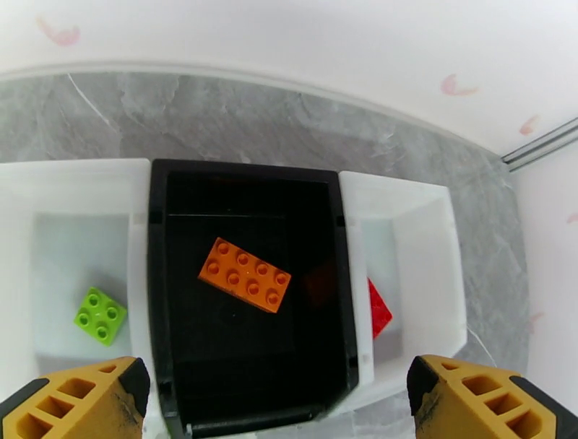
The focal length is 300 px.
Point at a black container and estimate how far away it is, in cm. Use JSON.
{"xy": [239, 367], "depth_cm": 21.8}
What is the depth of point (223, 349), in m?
0.22
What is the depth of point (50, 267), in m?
0.18
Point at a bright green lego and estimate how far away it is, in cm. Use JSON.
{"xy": [101, 316], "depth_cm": 17.3}
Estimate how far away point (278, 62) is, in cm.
29.1
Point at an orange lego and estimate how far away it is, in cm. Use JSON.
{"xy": [231, 268], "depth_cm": 21.4}
